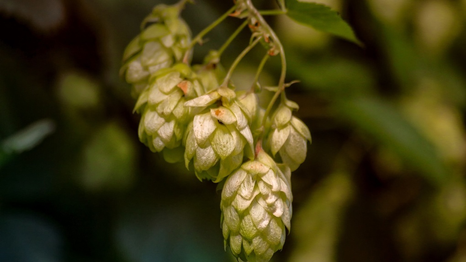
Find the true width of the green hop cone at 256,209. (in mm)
22 millimetres
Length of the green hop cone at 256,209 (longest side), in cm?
3.4 centimetres
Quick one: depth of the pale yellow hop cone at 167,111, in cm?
20.1 centimetres
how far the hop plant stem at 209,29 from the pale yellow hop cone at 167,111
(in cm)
3.6 centimetres
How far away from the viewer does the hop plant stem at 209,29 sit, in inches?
8.6 inches
